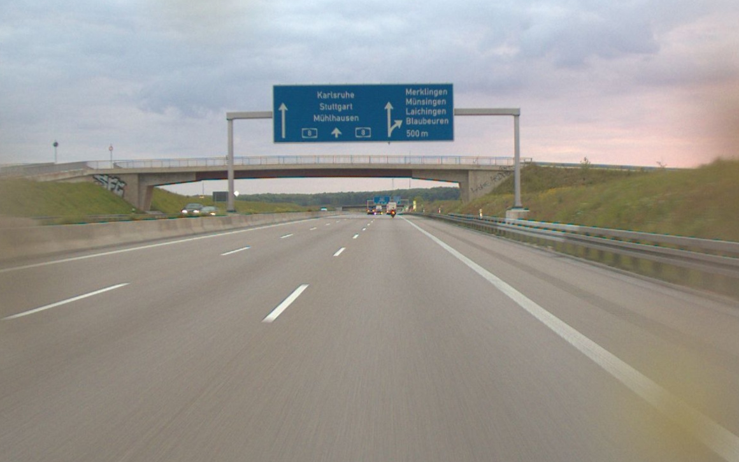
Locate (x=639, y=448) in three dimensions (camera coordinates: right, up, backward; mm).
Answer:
(1735, -1330, -6568)

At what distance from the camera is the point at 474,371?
9646 millimetres

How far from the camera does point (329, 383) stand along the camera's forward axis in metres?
8.98

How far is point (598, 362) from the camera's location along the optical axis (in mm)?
10244

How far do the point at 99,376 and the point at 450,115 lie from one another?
2556 inches

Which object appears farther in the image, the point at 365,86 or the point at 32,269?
the point at 365,86

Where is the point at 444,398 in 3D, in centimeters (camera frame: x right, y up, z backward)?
(62, -130, -838)

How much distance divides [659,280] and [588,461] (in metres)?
15.6

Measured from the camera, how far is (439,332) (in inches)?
498

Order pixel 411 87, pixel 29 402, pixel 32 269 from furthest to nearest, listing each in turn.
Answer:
pixel 411 87
pixel 32 269
pixel 29 402

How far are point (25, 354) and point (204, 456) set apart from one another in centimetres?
512

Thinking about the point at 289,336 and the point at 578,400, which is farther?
the point at 289,336

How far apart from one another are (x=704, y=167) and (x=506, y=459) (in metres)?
37.4

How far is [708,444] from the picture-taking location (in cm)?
675

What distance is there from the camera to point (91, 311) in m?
15.2

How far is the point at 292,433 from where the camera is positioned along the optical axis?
277 inches

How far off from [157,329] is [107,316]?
1858mm

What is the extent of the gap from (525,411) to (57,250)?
2580 centimetres

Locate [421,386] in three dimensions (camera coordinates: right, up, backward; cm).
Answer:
(45, -127, -889)

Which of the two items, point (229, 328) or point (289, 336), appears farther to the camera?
point (229, 328)

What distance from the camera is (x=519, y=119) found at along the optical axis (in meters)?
73.3

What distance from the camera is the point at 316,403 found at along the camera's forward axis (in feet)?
26.6

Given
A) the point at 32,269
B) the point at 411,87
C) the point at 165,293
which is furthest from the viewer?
the point at 411,87
